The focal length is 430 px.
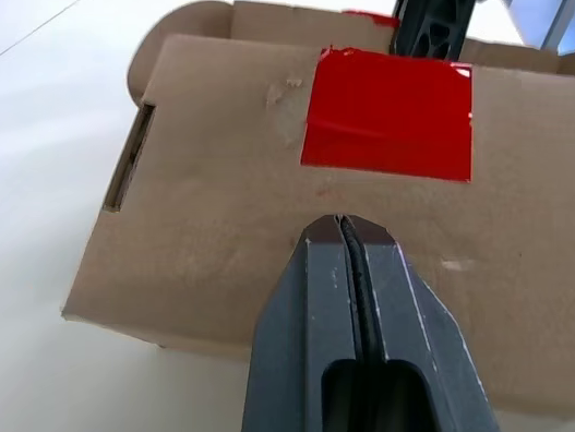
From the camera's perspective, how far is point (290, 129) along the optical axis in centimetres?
11.7

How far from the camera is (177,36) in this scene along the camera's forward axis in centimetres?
13.9

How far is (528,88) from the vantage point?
119 millimetres

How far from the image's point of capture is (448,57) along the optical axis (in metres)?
0.163

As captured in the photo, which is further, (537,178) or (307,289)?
(537,178)

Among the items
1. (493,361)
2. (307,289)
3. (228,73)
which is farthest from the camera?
(228,73)

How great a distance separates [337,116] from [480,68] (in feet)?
0.154

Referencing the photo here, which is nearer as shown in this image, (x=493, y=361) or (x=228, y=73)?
(x=493, y=361)

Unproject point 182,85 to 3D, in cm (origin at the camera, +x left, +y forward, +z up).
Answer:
(3.1, 12.8, 3.9)

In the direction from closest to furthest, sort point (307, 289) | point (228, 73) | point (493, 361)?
point (307, 289) → point (493, 361) → point (228, 73)

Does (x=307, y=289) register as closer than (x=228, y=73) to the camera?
Yes

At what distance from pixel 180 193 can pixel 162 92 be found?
1.46 inches

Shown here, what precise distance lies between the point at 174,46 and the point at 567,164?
12.1cm

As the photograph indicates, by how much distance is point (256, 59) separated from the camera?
0.129 meters

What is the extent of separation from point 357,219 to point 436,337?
0.124 ft

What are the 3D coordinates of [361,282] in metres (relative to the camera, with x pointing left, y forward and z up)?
(-0.012, 0.068, -0.010)

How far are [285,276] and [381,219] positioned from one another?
0.039 meters

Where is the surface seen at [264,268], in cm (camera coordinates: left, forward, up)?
(0.5, 10.0, -1.2)

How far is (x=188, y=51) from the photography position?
0.442 ft

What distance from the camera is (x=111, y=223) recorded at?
0.366ft

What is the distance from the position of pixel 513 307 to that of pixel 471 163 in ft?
0.124

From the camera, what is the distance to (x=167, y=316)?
0.098 m

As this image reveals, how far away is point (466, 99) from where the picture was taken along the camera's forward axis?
0.388 ft
